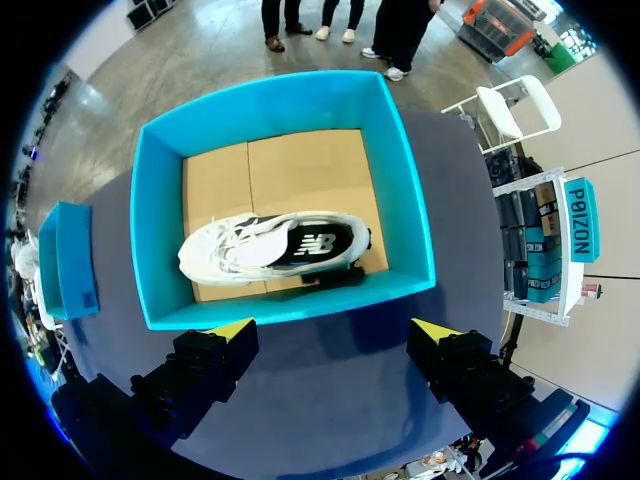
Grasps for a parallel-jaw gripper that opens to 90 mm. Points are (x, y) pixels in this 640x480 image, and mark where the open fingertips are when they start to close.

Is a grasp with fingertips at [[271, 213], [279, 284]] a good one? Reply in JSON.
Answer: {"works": true}

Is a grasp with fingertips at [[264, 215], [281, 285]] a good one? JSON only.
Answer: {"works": true}

